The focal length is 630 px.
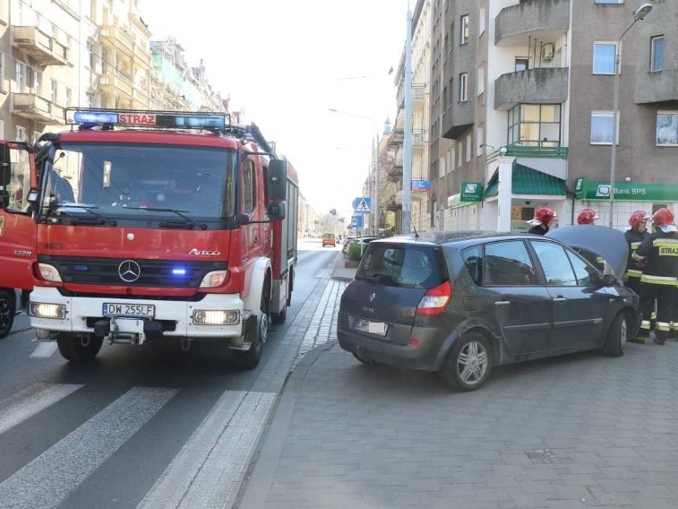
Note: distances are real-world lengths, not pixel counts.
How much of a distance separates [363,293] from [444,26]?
112ft

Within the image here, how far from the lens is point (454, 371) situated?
630cm

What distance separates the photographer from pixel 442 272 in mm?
6280

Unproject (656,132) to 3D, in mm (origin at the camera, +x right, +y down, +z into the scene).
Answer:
(13115, -5059, 26449)

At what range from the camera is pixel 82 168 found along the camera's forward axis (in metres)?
6.30

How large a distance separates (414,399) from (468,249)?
1617mm

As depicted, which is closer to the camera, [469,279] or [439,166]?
[469,279]

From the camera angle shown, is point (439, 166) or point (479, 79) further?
point (439, 166)

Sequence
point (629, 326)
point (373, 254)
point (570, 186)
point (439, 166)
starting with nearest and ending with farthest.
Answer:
point (373, 254) → point (629, 326) → point (570, 186) → point (439, 166)

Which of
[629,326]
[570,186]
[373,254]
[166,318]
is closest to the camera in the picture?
[166,318]

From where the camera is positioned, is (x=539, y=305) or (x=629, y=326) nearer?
(x=539, y=305)

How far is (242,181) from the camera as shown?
656 cm

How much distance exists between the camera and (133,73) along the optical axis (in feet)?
165

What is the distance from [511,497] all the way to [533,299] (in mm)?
3305

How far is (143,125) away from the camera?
696 centimetres

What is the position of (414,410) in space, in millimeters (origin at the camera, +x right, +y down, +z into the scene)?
(689, 1433, 5812)

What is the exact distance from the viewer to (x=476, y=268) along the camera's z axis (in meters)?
6.54

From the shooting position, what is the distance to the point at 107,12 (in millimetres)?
45755

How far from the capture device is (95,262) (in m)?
6.09

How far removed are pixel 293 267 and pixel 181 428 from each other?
7033 millimetres

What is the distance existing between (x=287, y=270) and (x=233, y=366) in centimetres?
325

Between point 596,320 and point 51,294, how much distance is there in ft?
20.1

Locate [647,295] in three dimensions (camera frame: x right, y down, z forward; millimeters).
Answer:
(4483, 592, 9274)
